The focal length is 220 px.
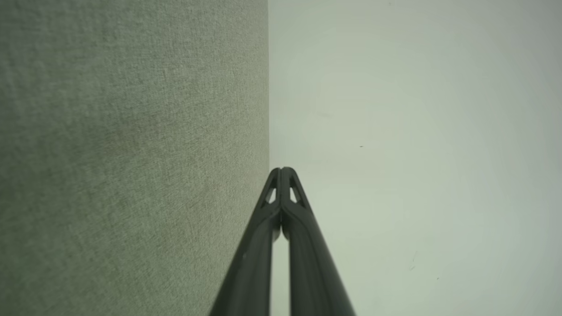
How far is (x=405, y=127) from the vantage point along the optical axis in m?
0.42

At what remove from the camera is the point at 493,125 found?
39.8cm

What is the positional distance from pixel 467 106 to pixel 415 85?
0.10 meters

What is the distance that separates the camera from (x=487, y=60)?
1.242 feet

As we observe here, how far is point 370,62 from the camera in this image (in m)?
0.42

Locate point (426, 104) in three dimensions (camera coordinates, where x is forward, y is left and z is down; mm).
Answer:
(411, -269, -99)

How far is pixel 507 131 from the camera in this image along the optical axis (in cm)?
39.9

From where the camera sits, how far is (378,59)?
41.2 cm

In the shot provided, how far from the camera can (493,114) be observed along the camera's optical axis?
0.40 meters

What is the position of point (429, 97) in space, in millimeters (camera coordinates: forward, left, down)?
(410, -275, -112)

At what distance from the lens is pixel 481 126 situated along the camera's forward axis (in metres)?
0.40

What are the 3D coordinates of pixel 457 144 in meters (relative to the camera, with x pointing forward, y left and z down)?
(0.412, -0.333, -0.026)

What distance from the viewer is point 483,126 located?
1.312 ft
